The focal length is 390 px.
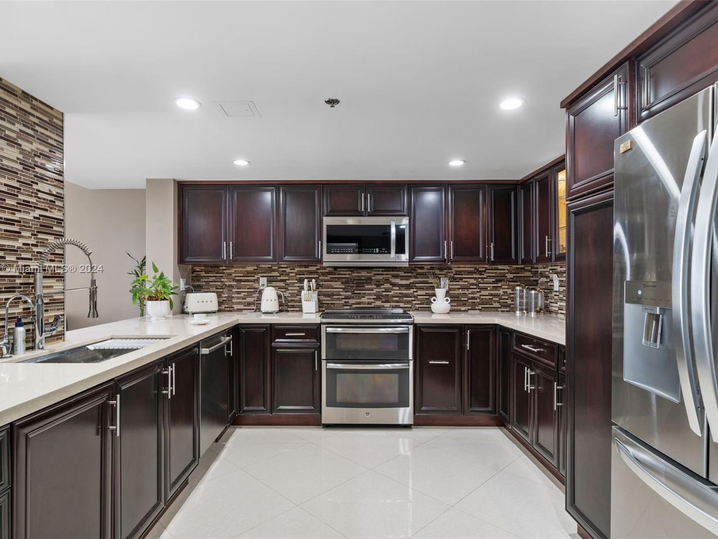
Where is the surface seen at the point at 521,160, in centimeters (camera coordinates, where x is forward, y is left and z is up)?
(317, -131, 88)

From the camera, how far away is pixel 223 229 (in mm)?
3819

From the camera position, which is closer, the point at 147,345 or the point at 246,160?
the point at 147,345

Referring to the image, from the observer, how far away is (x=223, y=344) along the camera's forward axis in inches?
117

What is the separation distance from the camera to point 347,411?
3.32m

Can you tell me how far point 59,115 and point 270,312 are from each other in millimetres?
2232

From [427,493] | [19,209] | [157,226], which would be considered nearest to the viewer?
[19,209]

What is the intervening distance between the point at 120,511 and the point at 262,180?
2.91m

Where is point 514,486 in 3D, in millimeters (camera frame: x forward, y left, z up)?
(2417, -955, -1337)

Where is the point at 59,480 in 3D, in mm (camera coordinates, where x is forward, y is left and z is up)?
(1258, 1001, -704)

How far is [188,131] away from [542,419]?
304 centimetres

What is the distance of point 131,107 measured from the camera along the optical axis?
2.13 metres

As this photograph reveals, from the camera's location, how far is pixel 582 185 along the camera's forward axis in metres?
1.81

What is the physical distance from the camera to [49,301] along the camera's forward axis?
2.05 m

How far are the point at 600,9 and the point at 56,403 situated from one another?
91.4 inches

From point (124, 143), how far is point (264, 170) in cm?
111

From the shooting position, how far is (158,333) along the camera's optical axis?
2.41 meters

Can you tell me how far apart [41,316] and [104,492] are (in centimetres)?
94

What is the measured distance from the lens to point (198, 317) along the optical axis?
9.85ft

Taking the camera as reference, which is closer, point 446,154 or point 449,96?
point 449,96

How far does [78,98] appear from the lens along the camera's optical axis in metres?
2.00

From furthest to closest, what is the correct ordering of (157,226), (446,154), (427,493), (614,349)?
(157,226) → (446,154) → (427,493) → (614,349)

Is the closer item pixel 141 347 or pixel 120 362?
pixel 120 362
